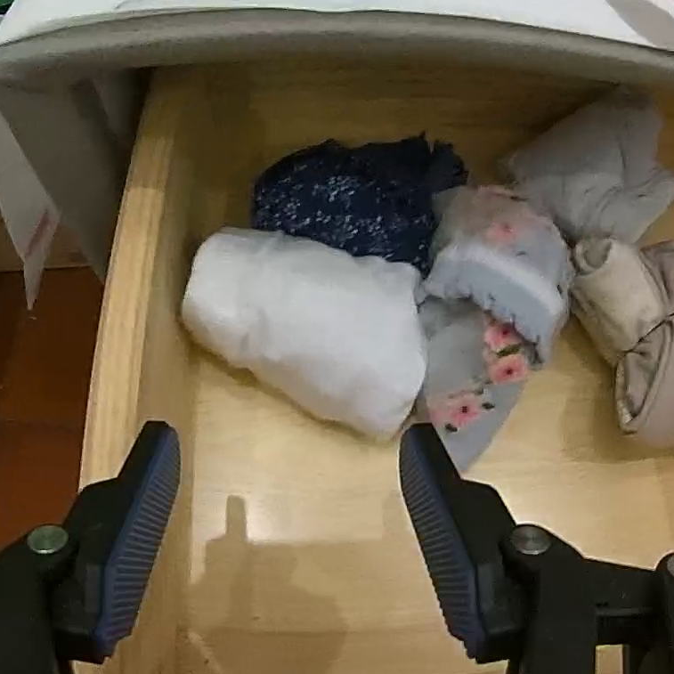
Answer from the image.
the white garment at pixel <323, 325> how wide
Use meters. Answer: 0.060 m
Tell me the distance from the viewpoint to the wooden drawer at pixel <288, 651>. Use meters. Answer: 0.182 m
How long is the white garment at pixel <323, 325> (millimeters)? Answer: 93 mm
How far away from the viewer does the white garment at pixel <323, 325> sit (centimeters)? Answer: 19.8 cm
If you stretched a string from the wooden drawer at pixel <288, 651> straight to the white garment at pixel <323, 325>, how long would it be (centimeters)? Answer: 13.2 cm
